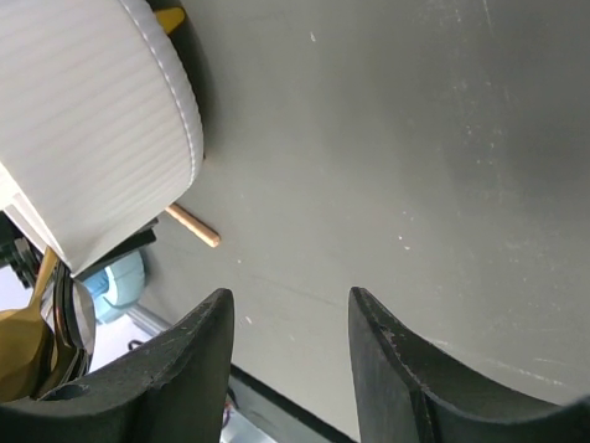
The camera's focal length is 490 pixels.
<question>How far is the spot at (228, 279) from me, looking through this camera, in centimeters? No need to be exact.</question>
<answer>39 cm</answer>
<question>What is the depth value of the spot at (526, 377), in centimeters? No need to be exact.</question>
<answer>19 cm</answer>
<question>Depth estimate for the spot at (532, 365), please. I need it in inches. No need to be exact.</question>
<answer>7 in</answer>
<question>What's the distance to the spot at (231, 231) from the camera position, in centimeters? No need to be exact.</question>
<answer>32 cm</answer>
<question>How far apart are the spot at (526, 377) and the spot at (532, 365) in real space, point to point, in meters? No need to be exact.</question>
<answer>0.01 m</answer>
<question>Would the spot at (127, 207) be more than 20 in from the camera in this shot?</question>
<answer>no</answer>
